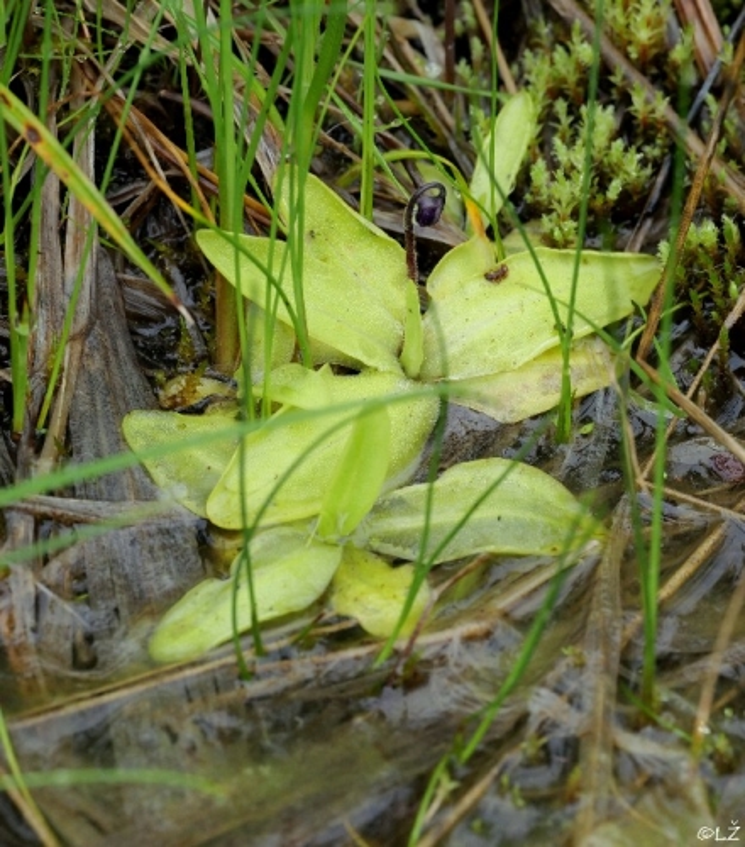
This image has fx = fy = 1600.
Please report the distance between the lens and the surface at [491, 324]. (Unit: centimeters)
23.8

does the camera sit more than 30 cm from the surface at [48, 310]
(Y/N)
N

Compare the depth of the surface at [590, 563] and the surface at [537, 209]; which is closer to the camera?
surface at [590, 563]

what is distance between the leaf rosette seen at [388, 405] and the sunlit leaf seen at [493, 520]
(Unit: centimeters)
2.4

